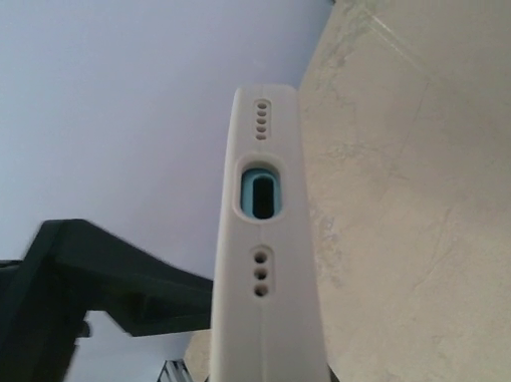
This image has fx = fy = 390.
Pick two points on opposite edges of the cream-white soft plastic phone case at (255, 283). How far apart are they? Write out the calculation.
True size ≈ 1.7 cm
Opposite edges: (214, 283), (315, 283)
Size in the image = 315 - 214 = 101 px
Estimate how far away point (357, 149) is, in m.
0.48
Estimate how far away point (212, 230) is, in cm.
69.9
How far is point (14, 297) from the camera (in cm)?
13.2
